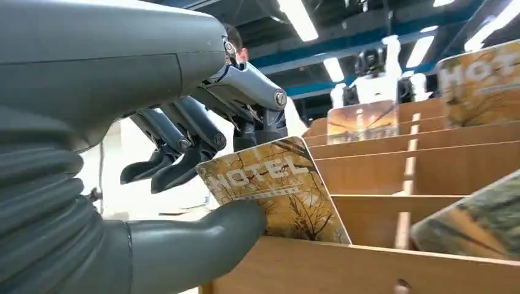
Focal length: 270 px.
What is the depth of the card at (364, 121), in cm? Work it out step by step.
Real size: about 4.7 cm
Endpoints: (327, 126), (396, 117)
Size in pixels = sqrt((396 - 327)^2 + (126 - 117)^2) = 70 px
Depth = focal length * real size / size in pixels = 270 * 4.7 / 70 = 18.1 cm
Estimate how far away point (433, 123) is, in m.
0.17
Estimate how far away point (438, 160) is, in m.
0.13
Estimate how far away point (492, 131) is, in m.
0.13
